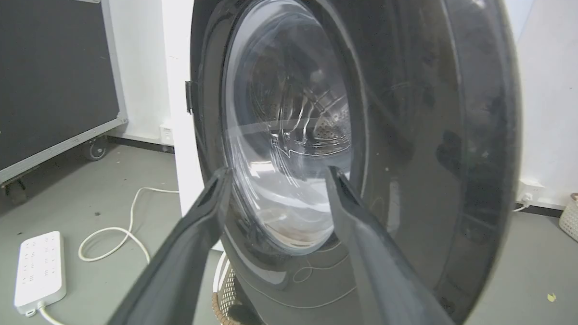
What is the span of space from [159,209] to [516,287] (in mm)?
1203

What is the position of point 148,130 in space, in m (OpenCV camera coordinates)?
(-0.724, -0.164, 1.181)

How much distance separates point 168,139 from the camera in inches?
45.64

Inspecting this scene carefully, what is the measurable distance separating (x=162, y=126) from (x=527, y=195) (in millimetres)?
1697

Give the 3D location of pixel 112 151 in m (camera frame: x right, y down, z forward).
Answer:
(-0.920, -0.059, 1.186)

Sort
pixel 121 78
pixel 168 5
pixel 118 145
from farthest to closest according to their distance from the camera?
pixel 118 145
pixel 121 78
pixel 168 5

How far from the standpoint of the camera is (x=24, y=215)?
0.74 metres

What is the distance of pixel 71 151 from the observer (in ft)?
3.69

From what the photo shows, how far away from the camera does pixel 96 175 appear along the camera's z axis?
0.99m

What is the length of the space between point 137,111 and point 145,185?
0.42 metres

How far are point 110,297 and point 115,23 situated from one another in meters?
1.07

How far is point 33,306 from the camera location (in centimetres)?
49.0

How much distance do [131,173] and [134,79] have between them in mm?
445

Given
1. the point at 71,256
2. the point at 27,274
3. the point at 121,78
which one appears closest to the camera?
the point at 27,274

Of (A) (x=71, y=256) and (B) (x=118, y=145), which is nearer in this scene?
(A) (x=71, y=256)

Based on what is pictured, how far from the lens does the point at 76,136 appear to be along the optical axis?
0.91m

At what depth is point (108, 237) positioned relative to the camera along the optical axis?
0.71 meters

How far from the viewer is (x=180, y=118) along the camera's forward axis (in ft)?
1.62

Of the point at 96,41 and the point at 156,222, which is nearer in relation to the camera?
the point at 156,222

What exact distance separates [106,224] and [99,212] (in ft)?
0.26

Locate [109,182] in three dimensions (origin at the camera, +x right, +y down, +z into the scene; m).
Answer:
(-0.755, 0.085, 0.958)

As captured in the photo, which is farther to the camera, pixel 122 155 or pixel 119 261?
pixel 122 155

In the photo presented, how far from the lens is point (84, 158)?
1.10 meters
